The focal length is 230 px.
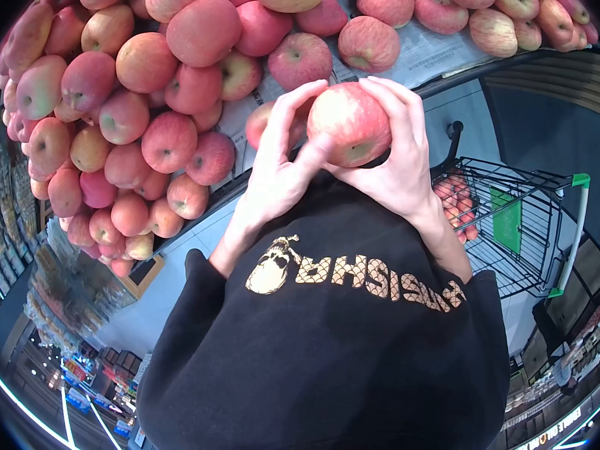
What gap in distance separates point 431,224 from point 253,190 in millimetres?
189

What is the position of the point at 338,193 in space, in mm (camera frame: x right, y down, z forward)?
(47, -39, 279)

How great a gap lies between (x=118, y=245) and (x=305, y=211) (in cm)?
42.4

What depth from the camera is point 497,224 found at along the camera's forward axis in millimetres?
669

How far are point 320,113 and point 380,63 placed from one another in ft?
0.436

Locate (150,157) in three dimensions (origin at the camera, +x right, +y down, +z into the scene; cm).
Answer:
(-19.0, -8.5, 23.8)

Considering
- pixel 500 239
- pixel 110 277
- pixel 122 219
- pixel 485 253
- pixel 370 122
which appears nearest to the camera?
pixel 370 122

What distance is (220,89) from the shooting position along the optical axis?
0.787 ft

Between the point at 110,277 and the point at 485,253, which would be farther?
the point at 110,277

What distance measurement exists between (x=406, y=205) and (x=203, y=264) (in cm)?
25.1

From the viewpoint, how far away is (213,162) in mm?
303

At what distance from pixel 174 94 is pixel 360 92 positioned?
206mm

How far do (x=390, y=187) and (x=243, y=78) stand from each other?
0.717 ft

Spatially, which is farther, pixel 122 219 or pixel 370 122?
pixel 122 219

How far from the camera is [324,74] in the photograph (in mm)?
229

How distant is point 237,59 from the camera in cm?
22.7

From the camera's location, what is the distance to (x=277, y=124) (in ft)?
0.597

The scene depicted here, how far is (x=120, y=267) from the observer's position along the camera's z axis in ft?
1.586

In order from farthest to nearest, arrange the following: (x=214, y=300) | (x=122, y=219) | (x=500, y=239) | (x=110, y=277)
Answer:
(x=110, y=277) > (x=500, y=239) > (x=122, y=219) > (x=214, y=300)

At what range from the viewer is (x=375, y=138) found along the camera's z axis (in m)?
0.172

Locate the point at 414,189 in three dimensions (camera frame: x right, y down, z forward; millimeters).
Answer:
(106, -33, 195)

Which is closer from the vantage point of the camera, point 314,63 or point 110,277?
point 314,63

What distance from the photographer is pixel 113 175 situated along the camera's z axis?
243mm
